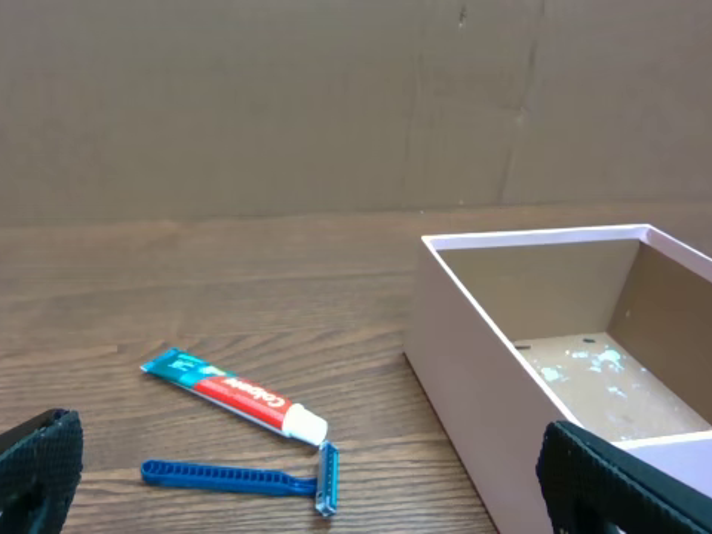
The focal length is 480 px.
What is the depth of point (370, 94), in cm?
56.4
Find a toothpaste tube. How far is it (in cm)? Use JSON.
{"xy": [215, 384], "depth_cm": 32.8}
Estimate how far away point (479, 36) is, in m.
0.550
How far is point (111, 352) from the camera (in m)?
0.381
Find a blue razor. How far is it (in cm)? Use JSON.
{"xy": [163, 473], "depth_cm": 27.3}
